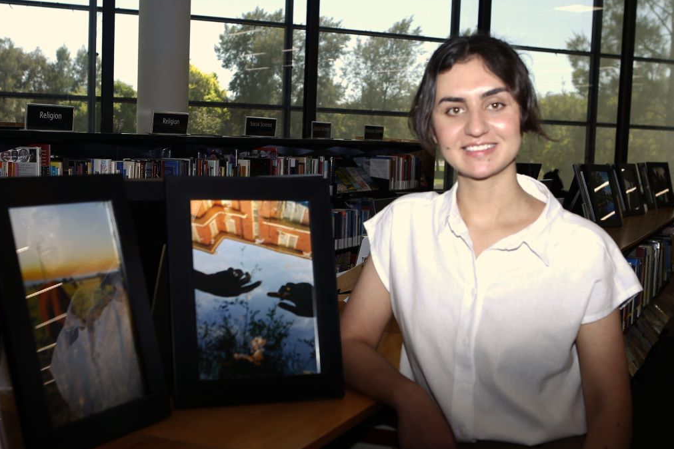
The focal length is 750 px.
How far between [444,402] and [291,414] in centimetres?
40

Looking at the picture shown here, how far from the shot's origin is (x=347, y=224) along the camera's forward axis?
711 centimetres

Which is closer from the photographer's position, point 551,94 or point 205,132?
point 205,132

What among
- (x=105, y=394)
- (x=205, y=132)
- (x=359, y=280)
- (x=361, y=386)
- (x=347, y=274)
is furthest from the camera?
(x=205, y=132)

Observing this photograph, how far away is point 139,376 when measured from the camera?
1.33 metres

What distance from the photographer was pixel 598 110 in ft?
40.0

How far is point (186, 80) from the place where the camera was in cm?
824

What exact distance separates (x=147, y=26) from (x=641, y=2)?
8.63 metres

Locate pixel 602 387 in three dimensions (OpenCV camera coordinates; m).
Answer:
(0.54, 0.33, 1.53)

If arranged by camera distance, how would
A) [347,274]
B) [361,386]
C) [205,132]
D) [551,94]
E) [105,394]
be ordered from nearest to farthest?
[105,394], [361,386], [347,274], [205,132], [551,94]

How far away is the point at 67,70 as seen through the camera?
8.25 metres

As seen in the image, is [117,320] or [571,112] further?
[571,112]

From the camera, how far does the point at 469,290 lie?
162 cm

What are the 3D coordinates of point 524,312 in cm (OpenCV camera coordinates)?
(40, 19, 159)

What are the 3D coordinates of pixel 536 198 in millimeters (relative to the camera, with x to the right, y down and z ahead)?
(467, -62, 1763)

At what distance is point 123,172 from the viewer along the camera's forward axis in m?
5.46

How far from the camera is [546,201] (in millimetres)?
1713

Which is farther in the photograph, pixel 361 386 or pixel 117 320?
pixel 361 386

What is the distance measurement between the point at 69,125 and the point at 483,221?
4699mm

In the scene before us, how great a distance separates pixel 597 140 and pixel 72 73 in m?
8.19

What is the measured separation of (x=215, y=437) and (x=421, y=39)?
9985mm

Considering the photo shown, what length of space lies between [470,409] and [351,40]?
9.04 meters

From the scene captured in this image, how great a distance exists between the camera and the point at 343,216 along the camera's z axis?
7.05 m
